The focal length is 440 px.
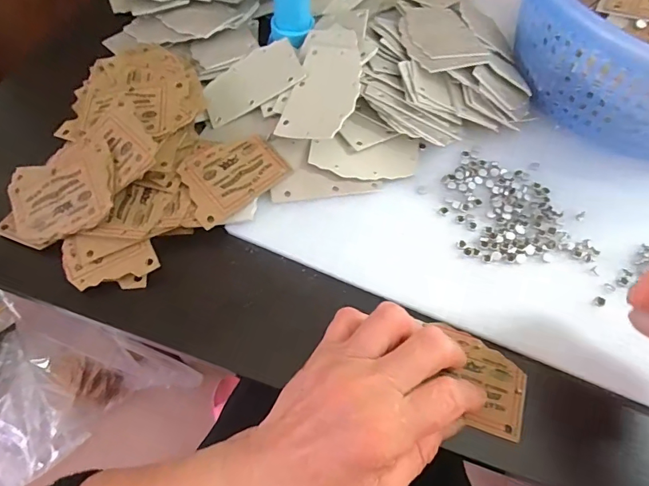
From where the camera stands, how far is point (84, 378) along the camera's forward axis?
0.914 m

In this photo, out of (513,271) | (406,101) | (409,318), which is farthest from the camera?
(406,101)

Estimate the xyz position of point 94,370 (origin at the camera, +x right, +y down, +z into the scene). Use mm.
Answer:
(-484, 268, 927)

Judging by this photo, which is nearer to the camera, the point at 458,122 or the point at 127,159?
the point at 127,159

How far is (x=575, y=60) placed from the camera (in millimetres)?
315

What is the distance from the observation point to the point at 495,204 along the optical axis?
33.1 centimetres

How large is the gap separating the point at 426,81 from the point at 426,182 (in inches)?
3.14

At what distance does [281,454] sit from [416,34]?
33.0cm

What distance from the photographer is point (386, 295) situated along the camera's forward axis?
0.989ft

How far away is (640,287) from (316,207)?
0.211m

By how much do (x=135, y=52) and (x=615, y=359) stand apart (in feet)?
1.431

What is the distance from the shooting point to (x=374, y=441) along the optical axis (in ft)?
0.680

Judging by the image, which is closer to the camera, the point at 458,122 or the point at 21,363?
the point at 458,122

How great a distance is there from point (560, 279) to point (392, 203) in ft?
0.421

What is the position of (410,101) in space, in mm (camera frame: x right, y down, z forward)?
(66, -109, 338)

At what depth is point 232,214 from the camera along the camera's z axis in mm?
314

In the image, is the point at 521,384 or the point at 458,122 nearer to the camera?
the point at 521,384

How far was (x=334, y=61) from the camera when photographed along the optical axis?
1.123 ft

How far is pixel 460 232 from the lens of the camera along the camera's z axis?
31.9cm

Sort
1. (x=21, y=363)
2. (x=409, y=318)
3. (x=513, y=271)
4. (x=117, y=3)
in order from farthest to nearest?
(x=21, y=363)
(x=117, y=3)
(x=513, y=271)
(x=409, y=318)

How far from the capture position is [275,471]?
8.63 inches

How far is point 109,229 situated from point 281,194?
0.121 m

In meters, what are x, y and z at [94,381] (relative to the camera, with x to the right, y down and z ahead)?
(-0.480, 0.289, 0.921)
